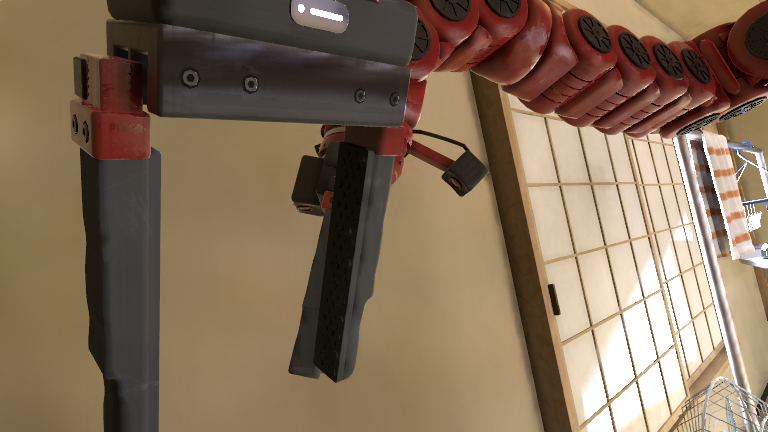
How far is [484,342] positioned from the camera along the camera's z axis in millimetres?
1081

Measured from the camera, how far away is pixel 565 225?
135.2cm

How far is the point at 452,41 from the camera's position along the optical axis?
1.213 ft

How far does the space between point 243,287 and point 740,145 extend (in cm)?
169.2

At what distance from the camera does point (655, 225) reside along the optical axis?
2033mm

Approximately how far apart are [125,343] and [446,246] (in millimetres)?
955

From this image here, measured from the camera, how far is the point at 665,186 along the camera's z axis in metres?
2.250

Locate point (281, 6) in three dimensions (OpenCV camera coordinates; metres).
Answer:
(-0.025, -0.052, 0.115)

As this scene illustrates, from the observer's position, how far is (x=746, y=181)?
342.0cm

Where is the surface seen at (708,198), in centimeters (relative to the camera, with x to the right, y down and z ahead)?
(85.4, -4.6, 122.2)

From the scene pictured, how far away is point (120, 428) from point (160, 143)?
0.609 metres

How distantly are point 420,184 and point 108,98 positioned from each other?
37.20 inches

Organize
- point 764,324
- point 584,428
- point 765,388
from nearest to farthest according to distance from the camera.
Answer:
1. point 584,428
2. point 765,388
3. point 764,324

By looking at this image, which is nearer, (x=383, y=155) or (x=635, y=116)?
(x=383, y=155)

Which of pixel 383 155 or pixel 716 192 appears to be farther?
pixel 716 192

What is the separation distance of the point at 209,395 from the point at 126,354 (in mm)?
584

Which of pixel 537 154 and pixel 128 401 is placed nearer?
pixel 128 401

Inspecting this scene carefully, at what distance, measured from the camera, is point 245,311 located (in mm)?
703

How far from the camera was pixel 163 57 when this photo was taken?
101 mm

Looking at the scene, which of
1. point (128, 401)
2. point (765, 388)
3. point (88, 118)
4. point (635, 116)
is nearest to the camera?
point (88, 118)

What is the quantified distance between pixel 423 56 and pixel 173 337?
50.8 centimetres

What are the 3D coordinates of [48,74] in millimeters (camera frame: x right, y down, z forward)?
(-425, -179, 589)

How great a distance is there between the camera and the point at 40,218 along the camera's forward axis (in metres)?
0.553
